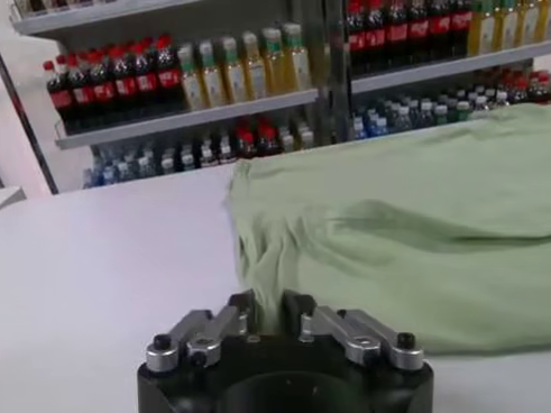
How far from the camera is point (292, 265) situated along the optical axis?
27.6cm

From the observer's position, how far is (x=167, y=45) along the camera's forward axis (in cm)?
118.5

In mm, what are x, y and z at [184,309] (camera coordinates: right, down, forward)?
(-61, 68, 242)

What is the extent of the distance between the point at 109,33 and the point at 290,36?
2.333 feet

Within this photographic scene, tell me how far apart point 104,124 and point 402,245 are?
1196 mm

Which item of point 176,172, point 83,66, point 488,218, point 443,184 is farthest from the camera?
point 176,172

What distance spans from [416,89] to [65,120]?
1335 mm

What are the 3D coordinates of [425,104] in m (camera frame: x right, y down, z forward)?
(0.526, -0.357, 1.345)

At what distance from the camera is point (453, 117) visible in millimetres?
1383

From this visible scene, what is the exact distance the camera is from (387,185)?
0.361 meters

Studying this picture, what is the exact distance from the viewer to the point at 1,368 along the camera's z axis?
8.30 inches

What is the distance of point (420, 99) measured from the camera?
59.46 inches

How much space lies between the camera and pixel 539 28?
1.293 meters

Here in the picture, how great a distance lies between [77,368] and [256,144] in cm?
118.9

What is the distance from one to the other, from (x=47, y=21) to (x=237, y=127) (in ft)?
2.302

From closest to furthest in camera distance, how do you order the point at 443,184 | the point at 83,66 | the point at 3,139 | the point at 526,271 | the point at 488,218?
1. the point at 526,271
2. the point at 488,218
3. the point at 443,184
4. the point at 83,66
5. the point at 3,139

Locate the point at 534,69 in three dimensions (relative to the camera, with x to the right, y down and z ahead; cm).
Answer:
(116.2, -61.7, 175.0)

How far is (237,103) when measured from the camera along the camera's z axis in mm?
1249

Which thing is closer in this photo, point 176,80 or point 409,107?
point 176,80

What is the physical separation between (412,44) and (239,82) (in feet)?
1.932

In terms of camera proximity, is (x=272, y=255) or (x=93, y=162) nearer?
(x=272, y=255)

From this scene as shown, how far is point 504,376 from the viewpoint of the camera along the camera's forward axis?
0.577 ft

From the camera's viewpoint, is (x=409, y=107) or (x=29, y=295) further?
(x=409, y=107)
